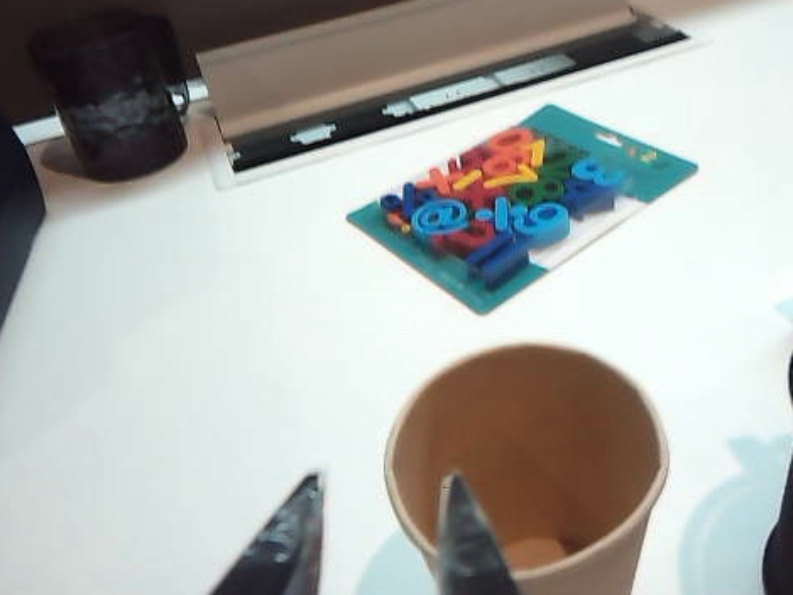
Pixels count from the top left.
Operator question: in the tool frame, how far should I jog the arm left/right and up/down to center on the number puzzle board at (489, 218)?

Right by 2.4 centimeters, then down by 13.8 centimeters.

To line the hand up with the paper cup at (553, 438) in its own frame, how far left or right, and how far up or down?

Right by 3.9 centimeters, then down by 10.8 centimeters.

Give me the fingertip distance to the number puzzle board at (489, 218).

33.6 centimeters.

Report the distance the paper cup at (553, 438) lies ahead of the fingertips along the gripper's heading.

11.5 centimeters.

